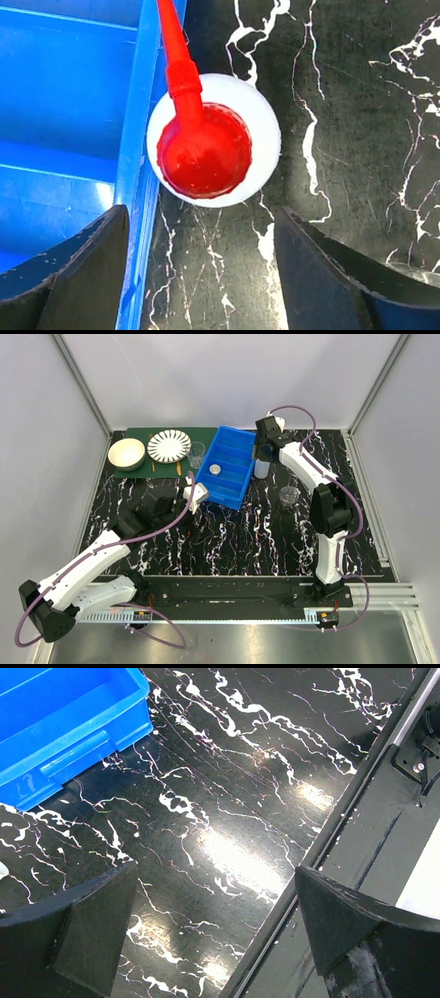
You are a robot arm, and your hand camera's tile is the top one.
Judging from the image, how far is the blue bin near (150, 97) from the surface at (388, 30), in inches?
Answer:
6.4 inches
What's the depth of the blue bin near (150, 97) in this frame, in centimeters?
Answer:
18.3 centimeters
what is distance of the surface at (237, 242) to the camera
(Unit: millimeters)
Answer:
280 millimeters
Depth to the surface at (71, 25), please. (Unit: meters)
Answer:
0.223 meters
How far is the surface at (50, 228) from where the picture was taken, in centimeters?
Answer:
28.3 centimeters
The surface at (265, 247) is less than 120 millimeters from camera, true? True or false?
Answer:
false
